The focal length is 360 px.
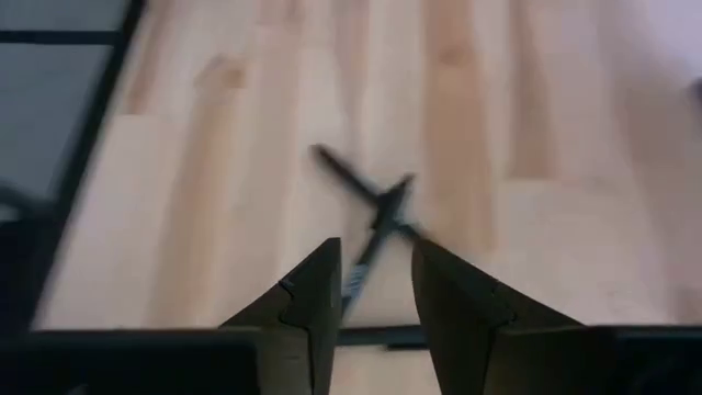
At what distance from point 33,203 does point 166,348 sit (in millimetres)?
288

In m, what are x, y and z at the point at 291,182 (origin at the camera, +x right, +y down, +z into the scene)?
(-0.038, -0.008, 0.237)

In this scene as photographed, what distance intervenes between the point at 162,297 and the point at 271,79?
0.168 meters

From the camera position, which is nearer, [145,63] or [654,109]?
[654,109]

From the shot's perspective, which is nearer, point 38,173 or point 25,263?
point 25,263

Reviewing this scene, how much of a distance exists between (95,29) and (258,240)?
250 millimetres

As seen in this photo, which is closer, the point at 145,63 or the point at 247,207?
the point at 247,207

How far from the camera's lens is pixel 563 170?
23.2 centimetres

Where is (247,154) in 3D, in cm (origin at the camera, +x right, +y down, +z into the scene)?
(-7.0, -2.8, 24.6)

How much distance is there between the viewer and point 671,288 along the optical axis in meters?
0.203

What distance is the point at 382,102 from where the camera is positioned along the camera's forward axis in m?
0.256

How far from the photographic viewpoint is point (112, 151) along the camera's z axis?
25.1cm

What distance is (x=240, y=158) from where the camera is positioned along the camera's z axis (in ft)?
0.803

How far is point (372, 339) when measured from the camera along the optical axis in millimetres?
193

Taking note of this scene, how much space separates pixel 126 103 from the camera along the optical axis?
0.266 meters

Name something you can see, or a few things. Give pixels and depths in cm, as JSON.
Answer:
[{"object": "crossed pens", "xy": [385, 209], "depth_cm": 21.5}]

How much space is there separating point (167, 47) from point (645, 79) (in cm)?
36.4

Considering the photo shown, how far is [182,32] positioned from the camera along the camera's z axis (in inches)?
11.38
